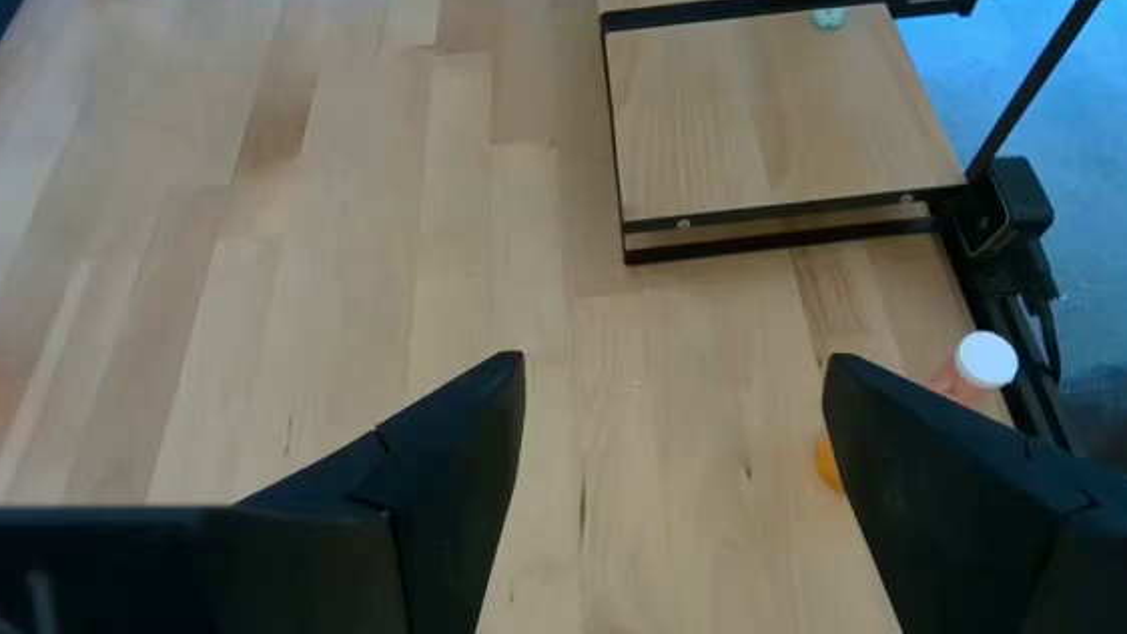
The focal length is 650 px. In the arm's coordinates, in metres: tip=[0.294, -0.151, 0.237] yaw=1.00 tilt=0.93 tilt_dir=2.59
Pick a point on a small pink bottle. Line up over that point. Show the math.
Small pink bottle: at (981, 366)
Going straight down, the gripper lands at: (652, 597)
Gap right in the image ~ 0.152 m
Gap up in the image ~ 0.087 m
Image right, in the arm's axes = (cos(yaw), sin(yaw)) = (cos(1.00), sin(1.00)) = (0.540, 0.841)
Image up, in the arm's axes = (-sin(yaw), cos(yaw)) = (-0.841, 0.540)
Move = gap right * image right + gap up * image up = 0.152 * (0.540, 0.841) + 0.087 * (-0.841, 0.540) = (0.009, 0.175) m
New position = tip + move = (0.294, -0.151) + (0.009, 0.175) = (0.303, 0.024) m
Distance to move = sqrt(0.009**2 + 0.175**2) = 0.175 m
Lined up already (within 0.02 m)? 0.175 >= 0.02, so no
